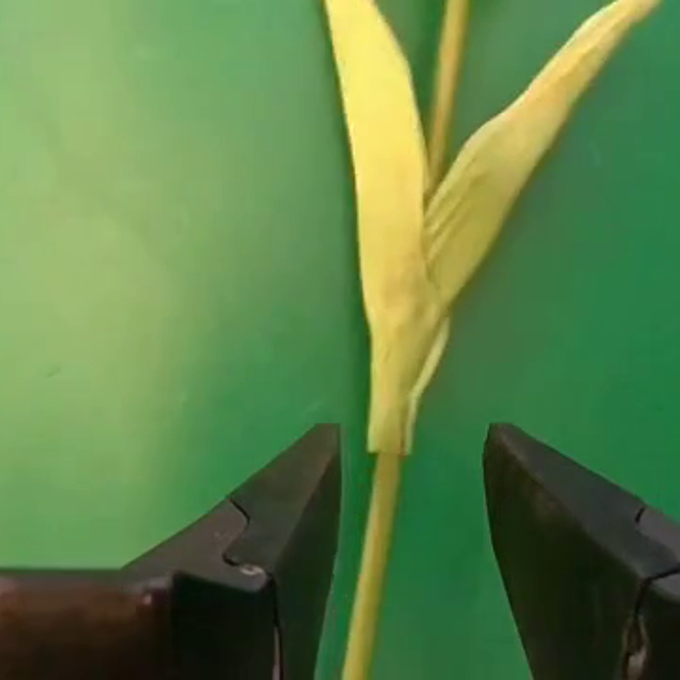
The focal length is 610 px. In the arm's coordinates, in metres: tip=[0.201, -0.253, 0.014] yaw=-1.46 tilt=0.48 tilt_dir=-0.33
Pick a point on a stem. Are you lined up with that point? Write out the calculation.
Stem: at (384, 493)
Spot straight below the gripper: (374, 449)
Error right in the picture ≈ 0.002 m
Error up in the picture ≈ -0.009 m
Picture right, in the arm's axes = (cos(yaw), sin(yaw)) = (cos(-1.46), sin(-1.46)) = (0.111, -0.994)
Picture up, in the arm's axes = (-sin(yaw), cos(yaw)) = (0.994, 0.111)
Move = error right × picture right + error up × picture up = 0.002 × (0.111, -0.994) + (-0.009) × (0.994, 0.111) = (-0.009, -0.003) m
Target = tip + move = (0.201, -0.253) + (-0.009, -0.003) = (0.192, -0.256) m
Length of the move = √((-0.009)² + (-0.003)²) = 0.009 m
Lined up (within 0.02 m)? 0.009 < 0.02, so yes
